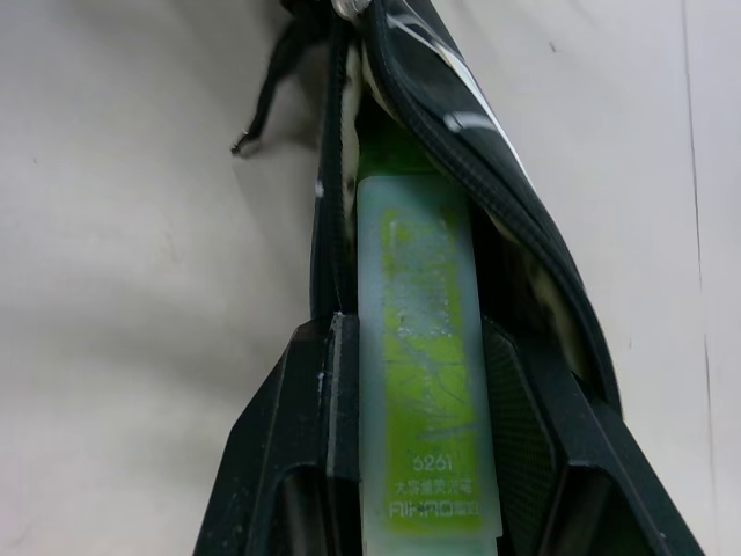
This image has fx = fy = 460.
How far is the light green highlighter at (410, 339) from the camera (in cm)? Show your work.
Real size ≈ 2.2 cm
Edges: (360, 342), (481, 336)
Size in the image = √((481 - 360)² + (342 - 336)²) = 121 px
Distance from the camera = focal length × real size / size in the image = 460 × 2.2 / 121 = 8.4 cm
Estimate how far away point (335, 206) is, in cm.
9.3
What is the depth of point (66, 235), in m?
0.124
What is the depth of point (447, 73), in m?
0.096
